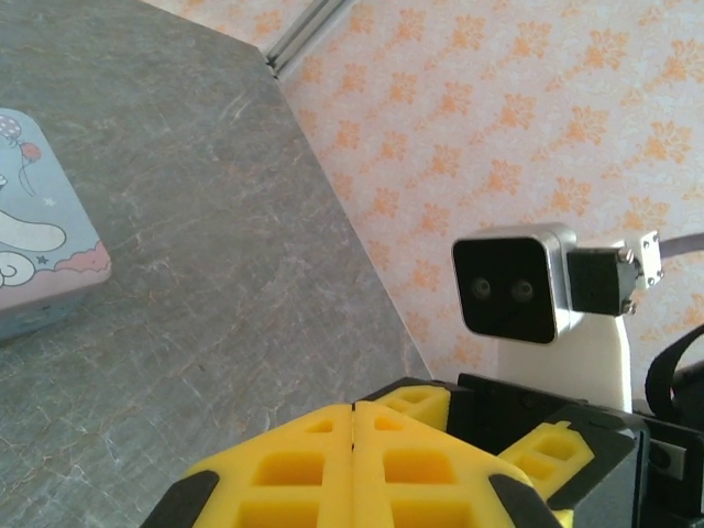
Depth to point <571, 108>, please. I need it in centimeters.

Looks like 58.3 cm.

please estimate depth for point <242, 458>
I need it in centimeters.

About 6.8 cm from the camera.

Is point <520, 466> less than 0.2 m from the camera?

Yes.

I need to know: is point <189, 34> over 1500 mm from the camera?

No.

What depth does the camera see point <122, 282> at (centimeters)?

36.1 cm from the camera.

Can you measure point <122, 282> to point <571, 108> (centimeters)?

I'd say 58.7 cm.

